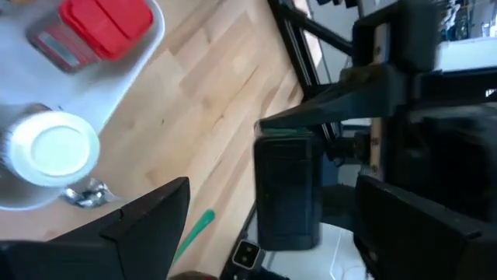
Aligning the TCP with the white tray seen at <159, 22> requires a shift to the left.
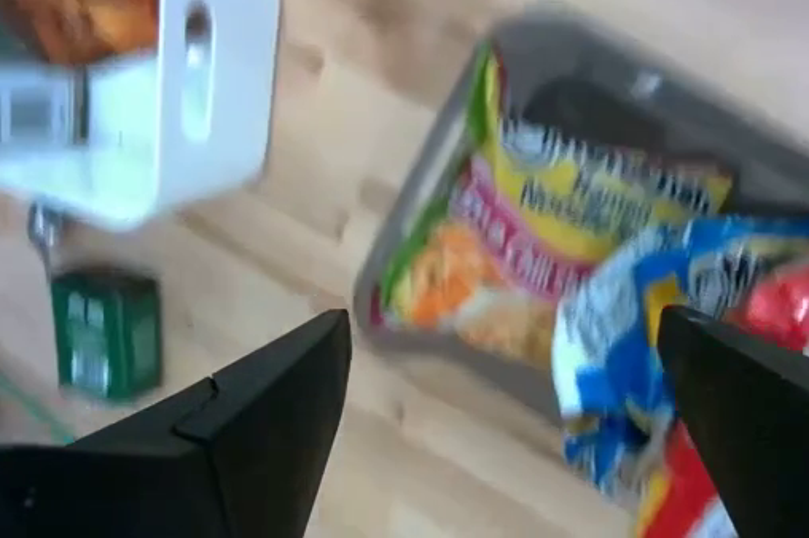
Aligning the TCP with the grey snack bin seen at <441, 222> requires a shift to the left.
